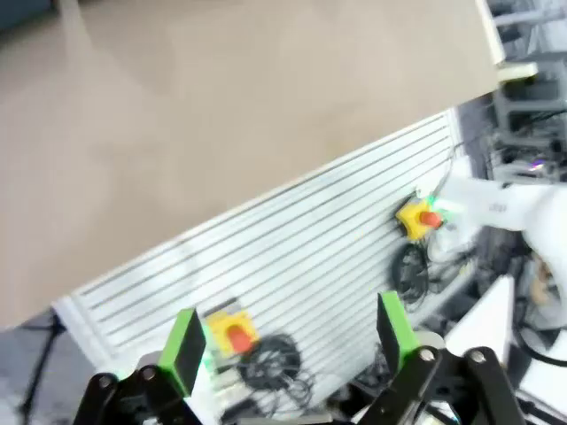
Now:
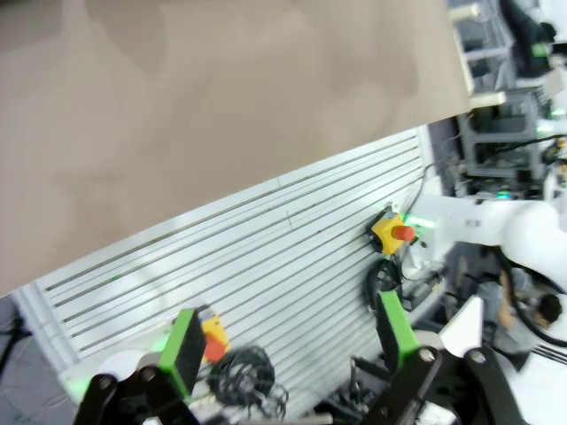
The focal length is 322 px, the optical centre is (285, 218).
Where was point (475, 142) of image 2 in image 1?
[509, 111]
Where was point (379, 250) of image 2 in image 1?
[405, 235]
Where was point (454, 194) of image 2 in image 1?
[490, 164]
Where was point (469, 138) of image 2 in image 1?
[503, 106]
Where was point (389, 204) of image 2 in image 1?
[415, 190]
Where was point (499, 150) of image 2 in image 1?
[533, 118]
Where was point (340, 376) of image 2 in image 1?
[366, 359]
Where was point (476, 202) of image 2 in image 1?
[501, 186]
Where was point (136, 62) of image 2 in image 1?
[145, 80]
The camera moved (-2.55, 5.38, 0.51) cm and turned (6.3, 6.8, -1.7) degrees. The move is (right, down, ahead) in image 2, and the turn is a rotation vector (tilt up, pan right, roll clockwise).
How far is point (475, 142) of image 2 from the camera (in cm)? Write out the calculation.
Match in image 1: (509, 111)
Lens distortion: too large to triangulate
Depth ≈ 222.2 cm
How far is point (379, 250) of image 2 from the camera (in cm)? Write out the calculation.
Match in image 1: (405, 235)
Lens distortion: too large to triangulate
Depth ≈ 78.1 cm
